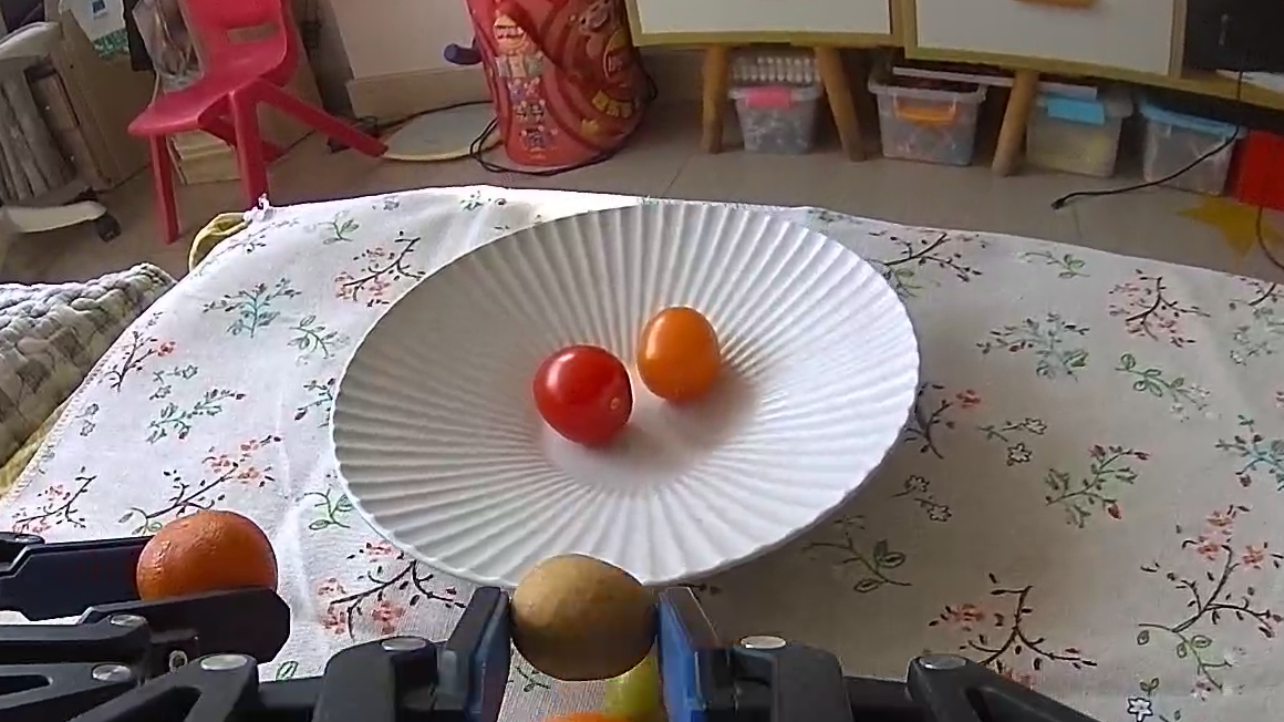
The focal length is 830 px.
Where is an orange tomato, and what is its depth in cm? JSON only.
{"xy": [676, 351], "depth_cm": 30.3}
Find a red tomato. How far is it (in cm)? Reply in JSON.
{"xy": [578, 387], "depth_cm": 29.0}
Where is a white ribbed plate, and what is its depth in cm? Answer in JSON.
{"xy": [449, 461], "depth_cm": 28.7}
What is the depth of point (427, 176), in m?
1.340
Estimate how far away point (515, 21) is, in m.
1.129
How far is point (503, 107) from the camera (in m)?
1.255
